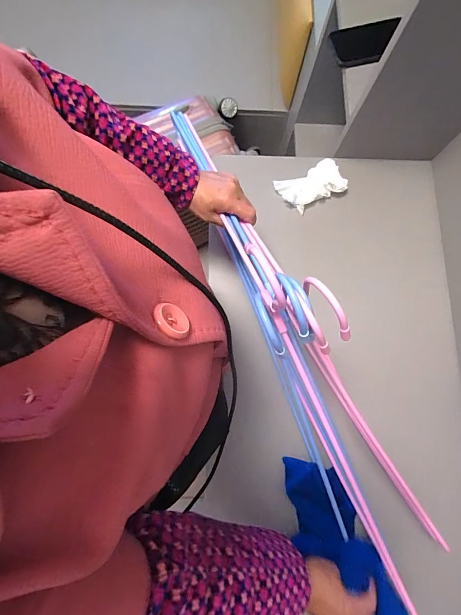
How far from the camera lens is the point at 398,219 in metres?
0.81

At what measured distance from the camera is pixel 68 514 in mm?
165

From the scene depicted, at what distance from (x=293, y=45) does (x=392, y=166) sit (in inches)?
25.68

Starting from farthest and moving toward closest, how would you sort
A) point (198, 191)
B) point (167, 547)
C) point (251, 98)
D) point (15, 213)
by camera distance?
point (251, 98) > point (198, 191) > point (167, 547) > point (15, 213)

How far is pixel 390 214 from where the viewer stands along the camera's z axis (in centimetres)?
81.1

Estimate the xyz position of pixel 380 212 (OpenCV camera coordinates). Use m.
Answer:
(0.375, -0.236, 0.817)

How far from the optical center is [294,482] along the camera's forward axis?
567 millimetres

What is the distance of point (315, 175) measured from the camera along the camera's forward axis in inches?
26.50

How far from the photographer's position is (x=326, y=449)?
0.57 metres

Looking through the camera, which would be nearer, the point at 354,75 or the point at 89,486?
the point at 89,486

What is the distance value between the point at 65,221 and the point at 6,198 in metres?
0.03

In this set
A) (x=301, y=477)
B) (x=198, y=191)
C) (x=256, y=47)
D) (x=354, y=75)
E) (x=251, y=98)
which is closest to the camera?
(x=198, y=191)

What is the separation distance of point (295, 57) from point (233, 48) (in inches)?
10.01

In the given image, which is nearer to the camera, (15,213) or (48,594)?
(15,213)

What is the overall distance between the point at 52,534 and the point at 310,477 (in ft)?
1.61

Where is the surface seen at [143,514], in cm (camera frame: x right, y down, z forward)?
(-8.2, 19.6, 31.1)

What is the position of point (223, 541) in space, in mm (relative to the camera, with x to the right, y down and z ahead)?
(-8, 258, 361)

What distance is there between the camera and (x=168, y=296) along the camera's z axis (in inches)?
9.58

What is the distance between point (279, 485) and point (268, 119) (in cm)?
115.8

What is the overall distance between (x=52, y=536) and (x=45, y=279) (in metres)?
0.12

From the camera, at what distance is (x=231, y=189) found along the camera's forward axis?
461 millimetres

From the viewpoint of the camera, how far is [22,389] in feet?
0.49

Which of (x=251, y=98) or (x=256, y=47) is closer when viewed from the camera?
(x=256, y=47)
